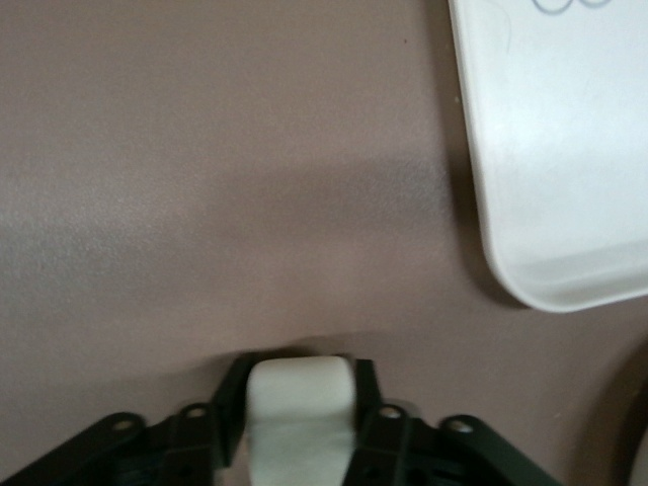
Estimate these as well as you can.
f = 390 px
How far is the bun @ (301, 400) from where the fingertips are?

From the fingertips, the distance to the bun @ (301, 400) comes to 1.7 in.

